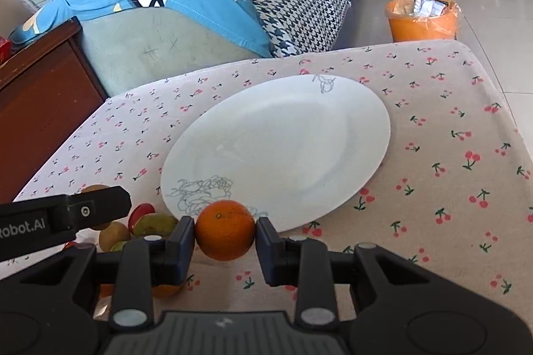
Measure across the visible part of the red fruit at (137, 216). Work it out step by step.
Actual span ≈ 2.7 cm
Opposite edges: (127, 226), (151, 204)
Apparent span = sqrt((151 - 127)^2 + (226 - 204)^2) = 33 px
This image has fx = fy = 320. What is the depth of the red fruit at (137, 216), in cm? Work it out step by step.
Depth = focal length * actual span / apparent span = 320 * 2.7 / 33 = 26.2 cm
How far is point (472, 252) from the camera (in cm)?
13.2
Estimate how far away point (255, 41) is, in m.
0.42
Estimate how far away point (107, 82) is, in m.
0.56
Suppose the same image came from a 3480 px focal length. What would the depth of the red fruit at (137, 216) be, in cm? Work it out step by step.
Depth = focal length * actual span / apparent span = 3480 * 2.7 / 33 = 284.7 cm
